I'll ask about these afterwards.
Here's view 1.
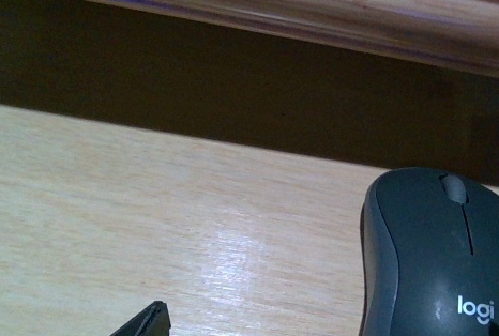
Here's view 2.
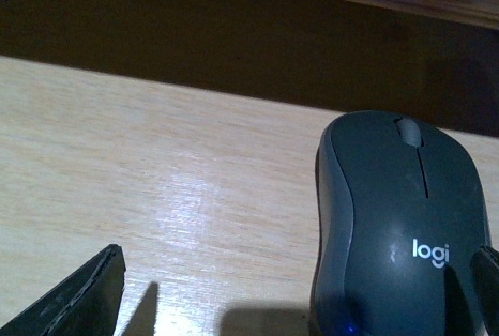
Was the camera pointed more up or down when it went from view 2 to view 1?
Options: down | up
up
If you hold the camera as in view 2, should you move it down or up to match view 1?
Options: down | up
up
